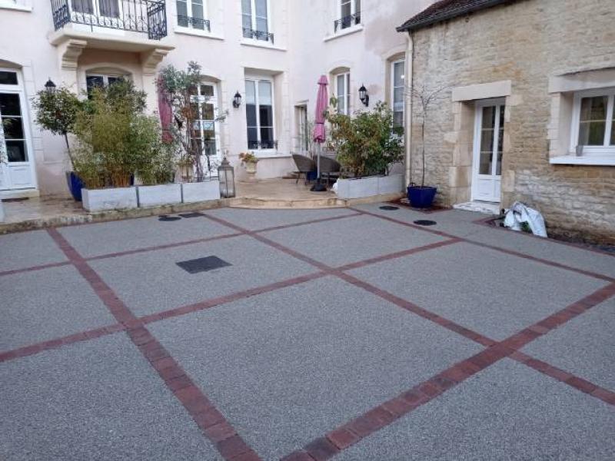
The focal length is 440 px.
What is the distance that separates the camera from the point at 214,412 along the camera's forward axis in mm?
2412

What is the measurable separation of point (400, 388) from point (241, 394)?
951 millimetres

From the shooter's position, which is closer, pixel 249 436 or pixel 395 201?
pixel 249 436

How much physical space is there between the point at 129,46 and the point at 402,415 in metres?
9.48

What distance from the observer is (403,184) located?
31.1ft

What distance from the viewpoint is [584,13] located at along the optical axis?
19.7ft

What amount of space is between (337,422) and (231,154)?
33.5ft

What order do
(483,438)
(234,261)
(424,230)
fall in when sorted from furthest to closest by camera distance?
(424,230) > (234,261) > (483,438)

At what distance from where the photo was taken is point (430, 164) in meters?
8.64

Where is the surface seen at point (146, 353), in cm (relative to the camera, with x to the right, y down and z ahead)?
(-113, 86, 305)

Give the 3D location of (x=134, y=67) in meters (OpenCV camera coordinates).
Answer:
(-3.91, -3.70, 9.88)

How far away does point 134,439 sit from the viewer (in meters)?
2.20

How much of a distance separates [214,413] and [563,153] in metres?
6.53

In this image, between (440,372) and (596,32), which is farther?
(596,32)

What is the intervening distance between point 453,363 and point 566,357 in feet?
2.64

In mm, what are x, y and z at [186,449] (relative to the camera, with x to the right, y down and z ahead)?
(-593, 1071, 2133)

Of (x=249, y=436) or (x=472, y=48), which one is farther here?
(x=472, y=48)

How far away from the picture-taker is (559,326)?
137 inches

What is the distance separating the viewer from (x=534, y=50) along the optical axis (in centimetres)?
664

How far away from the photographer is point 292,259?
17.1ft

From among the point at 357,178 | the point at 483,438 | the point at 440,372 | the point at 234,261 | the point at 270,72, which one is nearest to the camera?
the point at 483,438

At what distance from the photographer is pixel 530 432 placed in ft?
7.38

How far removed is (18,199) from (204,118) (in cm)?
471
